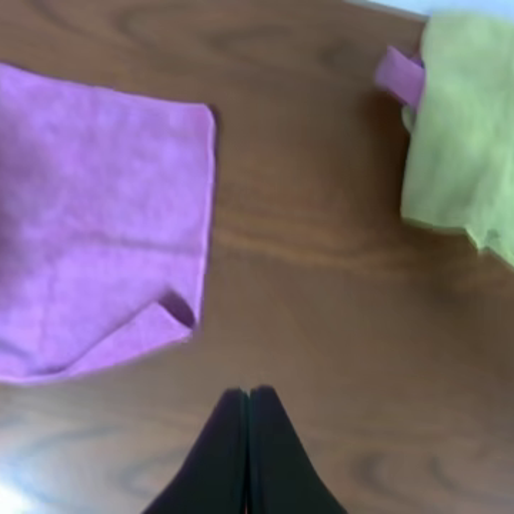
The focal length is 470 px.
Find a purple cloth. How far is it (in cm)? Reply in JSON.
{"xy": [54, 242], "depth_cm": 45.1}
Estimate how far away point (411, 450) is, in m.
0.471
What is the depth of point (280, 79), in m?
0.541
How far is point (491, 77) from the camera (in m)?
0.514
